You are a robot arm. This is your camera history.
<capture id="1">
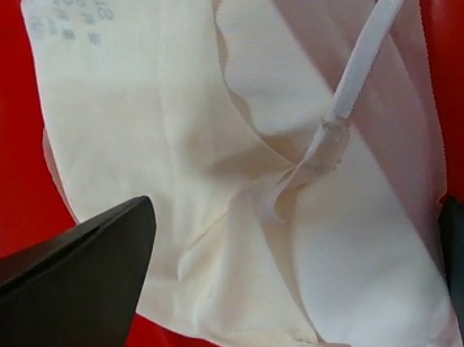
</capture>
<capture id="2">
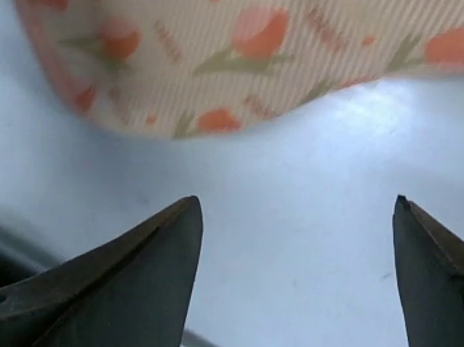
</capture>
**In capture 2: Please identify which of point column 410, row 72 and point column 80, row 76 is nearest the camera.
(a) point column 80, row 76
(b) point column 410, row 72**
b

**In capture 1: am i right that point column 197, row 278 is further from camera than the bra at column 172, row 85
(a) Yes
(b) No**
a

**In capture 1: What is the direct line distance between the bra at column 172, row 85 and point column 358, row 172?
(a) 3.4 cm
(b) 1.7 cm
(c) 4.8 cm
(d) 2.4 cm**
c

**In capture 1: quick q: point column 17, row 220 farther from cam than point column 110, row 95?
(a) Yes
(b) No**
a

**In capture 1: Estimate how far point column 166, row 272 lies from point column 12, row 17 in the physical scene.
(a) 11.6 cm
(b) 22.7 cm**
a

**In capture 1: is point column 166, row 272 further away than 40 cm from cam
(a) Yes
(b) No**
b

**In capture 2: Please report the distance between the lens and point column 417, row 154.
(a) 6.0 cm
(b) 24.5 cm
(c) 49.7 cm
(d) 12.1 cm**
b

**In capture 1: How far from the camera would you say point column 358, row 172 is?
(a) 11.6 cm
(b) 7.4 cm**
a

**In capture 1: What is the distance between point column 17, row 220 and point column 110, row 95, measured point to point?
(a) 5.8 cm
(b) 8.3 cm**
b

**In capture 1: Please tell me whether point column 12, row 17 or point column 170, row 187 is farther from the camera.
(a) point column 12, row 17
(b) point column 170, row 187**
a

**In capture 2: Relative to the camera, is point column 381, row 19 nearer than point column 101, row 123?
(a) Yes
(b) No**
a

